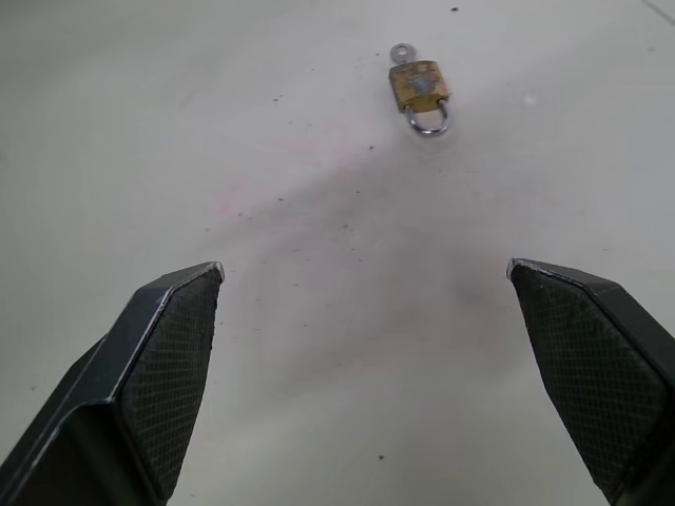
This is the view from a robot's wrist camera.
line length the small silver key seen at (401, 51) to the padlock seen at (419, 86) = 3.1 cm
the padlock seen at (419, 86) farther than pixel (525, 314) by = 9.2 cm
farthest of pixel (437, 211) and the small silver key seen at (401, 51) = the small silver key seen at (401, 51)
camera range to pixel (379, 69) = 20.3 cm
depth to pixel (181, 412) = 7.4 cm
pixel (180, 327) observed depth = 7.5 cm
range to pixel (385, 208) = 17.1 cm
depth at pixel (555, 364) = 8.2 cm
